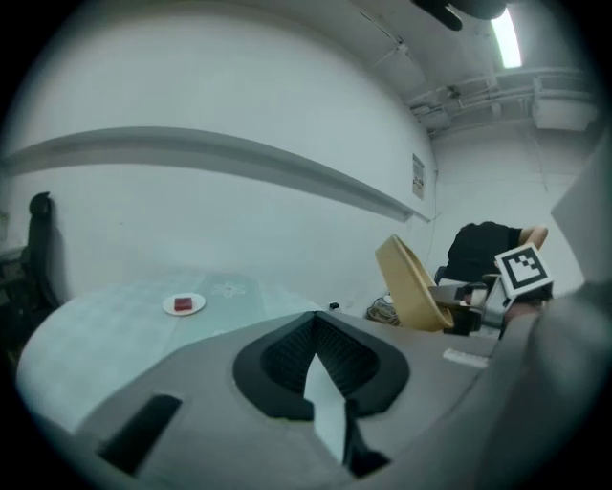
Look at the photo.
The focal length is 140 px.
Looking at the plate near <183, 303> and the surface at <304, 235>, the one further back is the surface at <304, 235>.
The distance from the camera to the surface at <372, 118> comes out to 105 cm.
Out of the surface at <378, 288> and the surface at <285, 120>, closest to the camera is the surface at <285, 120>.
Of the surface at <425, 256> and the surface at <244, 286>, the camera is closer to the surface at <244, 286>.
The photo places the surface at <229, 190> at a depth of 79 cm.
